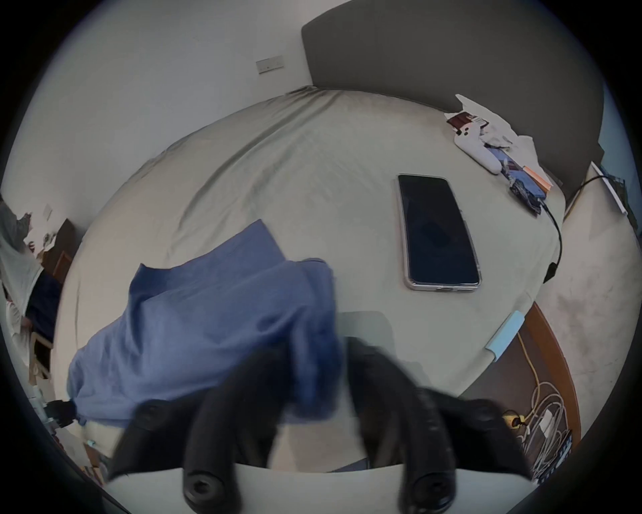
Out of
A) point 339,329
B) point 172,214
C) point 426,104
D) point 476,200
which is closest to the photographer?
point 339,329

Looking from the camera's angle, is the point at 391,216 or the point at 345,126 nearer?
the point at 391,216

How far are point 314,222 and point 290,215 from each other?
3.3 cm

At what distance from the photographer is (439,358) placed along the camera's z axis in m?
0.110

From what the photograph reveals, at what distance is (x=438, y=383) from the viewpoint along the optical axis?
0.327ft

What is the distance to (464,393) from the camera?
0.088m

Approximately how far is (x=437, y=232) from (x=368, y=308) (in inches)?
4.09

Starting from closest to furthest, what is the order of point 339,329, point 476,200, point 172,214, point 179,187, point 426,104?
point 339,329 → point 476,200 → point 172,214 → point 179,187 → point 426,104

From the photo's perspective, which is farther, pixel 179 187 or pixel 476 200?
pixel 179 187

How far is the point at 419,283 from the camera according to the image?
14.3 centimetres

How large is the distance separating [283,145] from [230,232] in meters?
0.243

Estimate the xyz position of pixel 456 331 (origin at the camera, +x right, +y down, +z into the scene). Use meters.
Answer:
(0.107, 0.058, 0.118)

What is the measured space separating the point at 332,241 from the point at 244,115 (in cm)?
95.3

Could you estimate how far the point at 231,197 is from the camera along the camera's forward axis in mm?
262

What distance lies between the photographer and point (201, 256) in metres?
0.202

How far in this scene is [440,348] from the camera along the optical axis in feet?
0.374

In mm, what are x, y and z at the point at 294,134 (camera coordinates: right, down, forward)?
(-62, -282, 375)

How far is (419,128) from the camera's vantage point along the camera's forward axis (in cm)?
32.4

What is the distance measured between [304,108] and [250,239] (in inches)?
23.40

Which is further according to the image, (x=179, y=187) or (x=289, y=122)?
(x=289, y=122)

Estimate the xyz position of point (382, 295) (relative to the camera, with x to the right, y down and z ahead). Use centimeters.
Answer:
(5.0, 3.1, 14.8)

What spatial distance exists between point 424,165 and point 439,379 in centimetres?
27.4

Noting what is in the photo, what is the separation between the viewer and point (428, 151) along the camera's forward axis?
262 mm
